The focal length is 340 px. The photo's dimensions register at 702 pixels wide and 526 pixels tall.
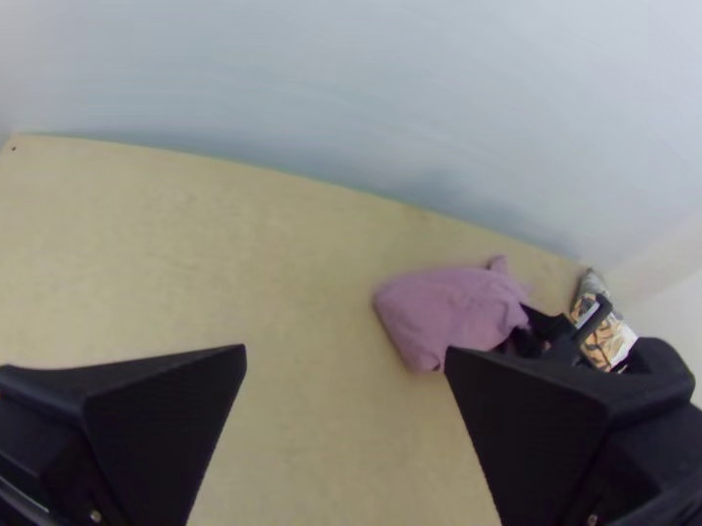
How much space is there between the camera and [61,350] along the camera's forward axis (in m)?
0.21

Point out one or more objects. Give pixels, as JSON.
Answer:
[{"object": "shirt", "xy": [447, 306]}]

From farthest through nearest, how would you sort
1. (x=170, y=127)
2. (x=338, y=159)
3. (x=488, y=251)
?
(x=488, y=251), (x=338, y=159), (x=170, y=127)

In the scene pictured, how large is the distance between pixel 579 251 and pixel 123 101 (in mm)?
961

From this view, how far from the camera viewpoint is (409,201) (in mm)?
500

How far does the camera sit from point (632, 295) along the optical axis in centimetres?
118.8

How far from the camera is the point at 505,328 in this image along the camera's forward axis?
1.097 ft

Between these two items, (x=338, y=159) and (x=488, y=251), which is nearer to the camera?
(x=338, y=159)

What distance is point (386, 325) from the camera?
1.163 ft

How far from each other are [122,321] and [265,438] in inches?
6.60

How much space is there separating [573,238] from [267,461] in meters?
0.75

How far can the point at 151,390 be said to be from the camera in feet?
0.18

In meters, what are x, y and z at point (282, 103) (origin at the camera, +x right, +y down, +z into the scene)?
(-0.075, -0.177, 0.338)

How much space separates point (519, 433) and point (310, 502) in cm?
26.6

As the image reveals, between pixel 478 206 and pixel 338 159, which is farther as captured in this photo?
pixel 478 206

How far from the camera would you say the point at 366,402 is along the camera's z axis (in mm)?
315

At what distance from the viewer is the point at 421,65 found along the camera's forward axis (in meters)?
0.31

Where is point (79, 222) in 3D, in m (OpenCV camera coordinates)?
(-0.282, -0.044, 0.264)
